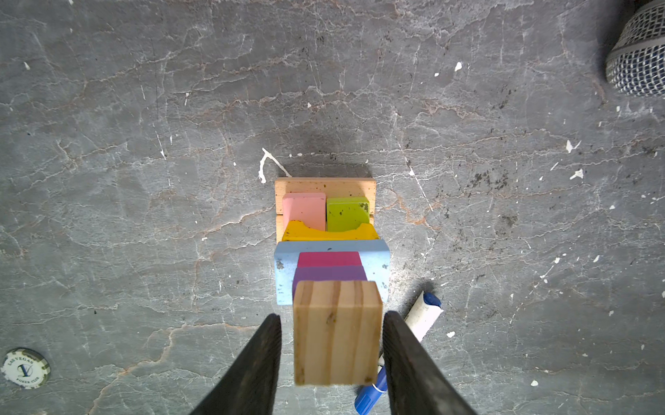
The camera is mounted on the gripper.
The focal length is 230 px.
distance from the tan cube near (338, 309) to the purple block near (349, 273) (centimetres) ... 2.6
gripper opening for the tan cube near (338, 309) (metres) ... 0.029
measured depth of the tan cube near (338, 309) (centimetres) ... 7.4
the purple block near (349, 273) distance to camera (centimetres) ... 10.0
